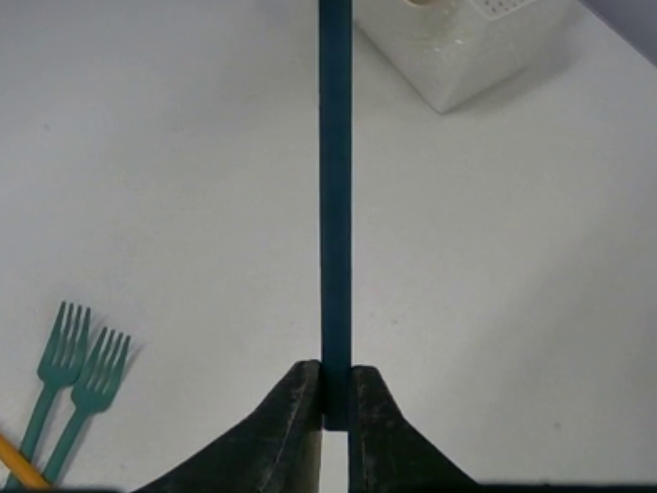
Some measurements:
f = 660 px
What distance separates the spot at pixel (590, 478) from the camera?
41.2 centimetres
Camera distance of the spot at pixel (560, 208)?
51.7 centimetres
Calculate the distance from the spot at pixel (560, 208) to the spot at pixel (590, 478).
21.2 centimetres
camera to the spot at pixel (447, 340) distance pls
44.0 centimetres
the depth at the spot at pixel (256, 214)?
45.7 centimetres
am i right that the spot at pixel (64, 383) is further from camera than the spot at pixel (405, 271)
Answer yes or no.
no
Compute the depth of the spot at pixel (2, 59) in camera coordinates.
47.5 centimetres
Find the distance between the spot at pixel (2, 59) and the spot at pixel (64, 383).
24.2 centimetres
